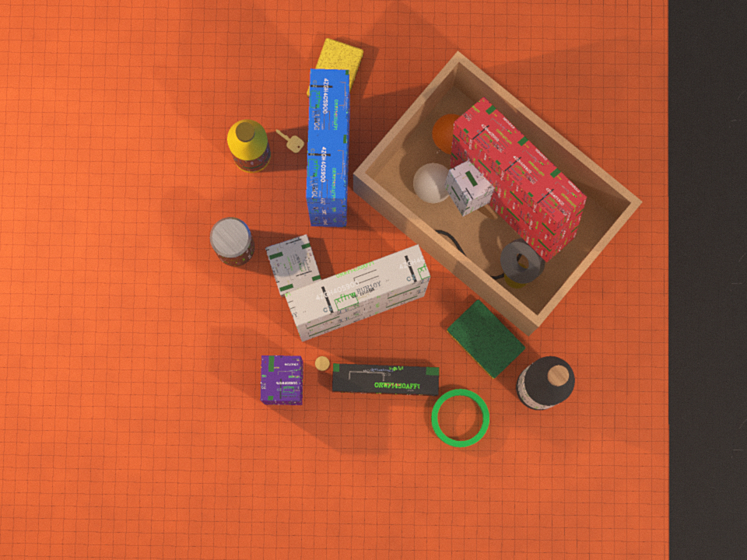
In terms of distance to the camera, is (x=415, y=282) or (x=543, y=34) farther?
(x=543, y=34)

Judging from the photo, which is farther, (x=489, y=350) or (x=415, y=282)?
(x=489, y=350)

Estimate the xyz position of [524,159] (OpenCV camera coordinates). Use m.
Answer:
(0.232, -0.186, 2.776)

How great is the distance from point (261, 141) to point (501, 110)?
400 mm

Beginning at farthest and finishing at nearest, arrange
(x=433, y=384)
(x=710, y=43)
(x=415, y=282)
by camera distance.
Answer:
(x=710, y=43) > (x=433, y=384) > (x=415, y=282)

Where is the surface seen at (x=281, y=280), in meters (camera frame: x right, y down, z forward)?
(-0.152, 0.001, 2.989)

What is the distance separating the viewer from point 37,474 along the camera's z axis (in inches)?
117.14

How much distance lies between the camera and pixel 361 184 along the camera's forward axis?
9.534 ft

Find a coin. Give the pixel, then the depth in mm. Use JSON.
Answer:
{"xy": [322, 363], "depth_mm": 2999}

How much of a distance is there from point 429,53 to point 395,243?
331mm

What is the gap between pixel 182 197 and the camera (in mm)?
3032

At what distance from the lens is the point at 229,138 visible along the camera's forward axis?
2899mm

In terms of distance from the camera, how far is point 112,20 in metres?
3.068

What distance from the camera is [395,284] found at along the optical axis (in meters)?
2.739

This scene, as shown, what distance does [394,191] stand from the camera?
303.4cm

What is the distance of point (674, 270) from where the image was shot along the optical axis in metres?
3.718

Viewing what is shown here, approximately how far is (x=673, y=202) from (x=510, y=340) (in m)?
0.887

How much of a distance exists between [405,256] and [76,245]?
2.006 ft
